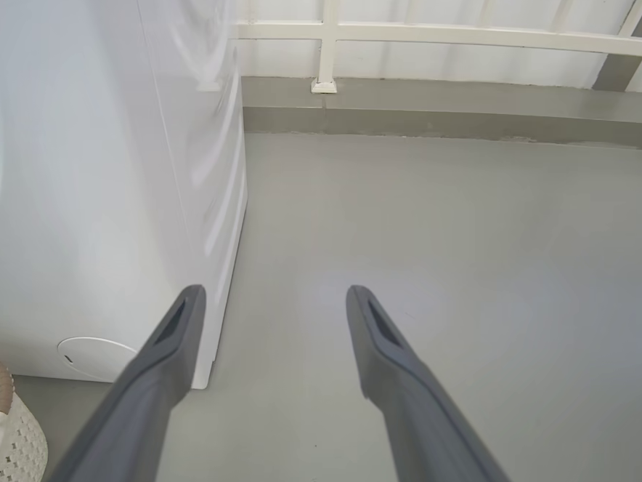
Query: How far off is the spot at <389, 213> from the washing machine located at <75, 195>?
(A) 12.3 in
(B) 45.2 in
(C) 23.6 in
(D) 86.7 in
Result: (C) 23.6 in
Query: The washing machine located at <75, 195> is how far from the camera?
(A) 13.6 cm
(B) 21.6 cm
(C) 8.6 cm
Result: (B) 21.6 cm
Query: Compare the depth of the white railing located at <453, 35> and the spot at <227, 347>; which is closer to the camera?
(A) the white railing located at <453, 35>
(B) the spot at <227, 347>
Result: (B) the spot at <227, 347>
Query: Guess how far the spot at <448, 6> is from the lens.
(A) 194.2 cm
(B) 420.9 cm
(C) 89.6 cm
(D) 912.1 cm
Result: (C) 89.6 cm
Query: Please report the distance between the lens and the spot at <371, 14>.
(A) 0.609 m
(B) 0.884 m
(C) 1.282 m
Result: (B) 0.884 m
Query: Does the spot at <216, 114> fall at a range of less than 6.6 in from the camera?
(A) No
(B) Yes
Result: (A) No
